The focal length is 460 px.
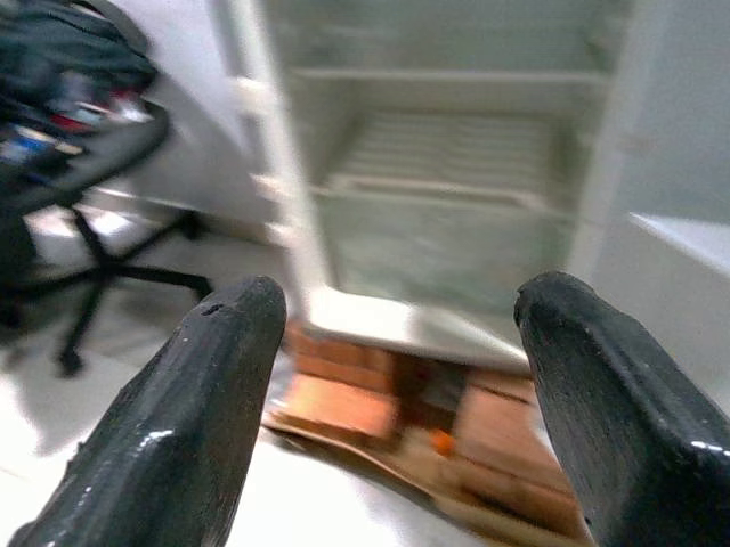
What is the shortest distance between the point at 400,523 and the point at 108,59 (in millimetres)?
1024

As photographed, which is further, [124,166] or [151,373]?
[124,166]

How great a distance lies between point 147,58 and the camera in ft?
3.22

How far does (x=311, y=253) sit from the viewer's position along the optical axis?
734 mm

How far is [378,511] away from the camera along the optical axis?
0.78 metres

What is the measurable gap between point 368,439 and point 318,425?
0.309 ft

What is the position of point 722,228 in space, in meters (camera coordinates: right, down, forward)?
(0.237, -0.025, 0.305)

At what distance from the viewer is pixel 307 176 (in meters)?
0.67

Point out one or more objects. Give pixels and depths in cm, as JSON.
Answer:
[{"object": "office chair", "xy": [79, 172], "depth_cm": 86.7}]

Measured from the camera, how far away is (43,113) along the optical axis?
88.0 cm

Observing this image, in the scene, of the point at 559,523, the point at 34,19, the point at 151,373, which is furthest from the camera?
the point at 34,19

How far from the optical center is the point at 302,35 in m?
0.57

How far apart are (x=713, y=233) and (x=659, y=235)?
30 millimetres

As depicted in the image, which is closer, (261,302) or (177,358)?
(177,358)

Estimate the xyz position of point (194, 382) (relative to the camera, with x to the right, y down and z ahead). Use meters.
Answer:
(-0.023, 0.016, 0.062)

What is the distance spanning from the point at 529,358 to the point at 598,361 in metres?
0.03

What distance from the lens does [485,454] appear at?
2.167 feet

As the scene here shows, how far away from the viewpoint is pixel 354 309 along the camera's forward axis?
0.80 m
